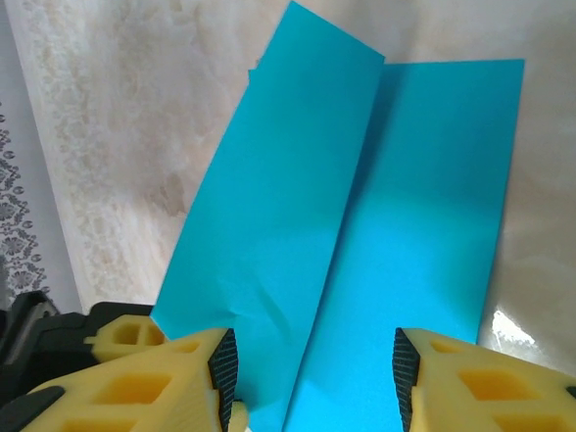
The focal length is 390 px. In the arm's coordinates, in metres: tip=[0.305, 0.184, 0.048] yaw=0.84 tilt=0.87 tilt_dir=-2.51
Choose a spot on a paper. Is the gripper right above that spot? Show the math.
Paper: at (412, 264)
Going straight down, the gripper lands at: (407, 294)
Offset right in the picture ≈ 0.001 m
Offset up in the picture ≈ 0.010 m
Picture right, in the arm's axes = (cos(yaw), sin(yaw)) = (cos(0.84), sin(0.84)) = (0.667, 0.745)
Picture up, in the arm's axes = (-sin(yaw), cos(yaw)) = (-0.745, 0.667)
Move = offset right * picture right + offset up * picture up = 0.001 * (0.667, 0.745) + 0.010 * (-0.745, 0.667) = (-0.007, 0.007) m
Target = tip + move = (0.305, 0.184) + (-0.007, 0.007) = (0.298, 0.191) m
Distance to move = sqrt((-0.007)^2 + 0.007^2) = 0.010 m
Lined up (within 0.02 m)? 0.010 < 0.02, so yes
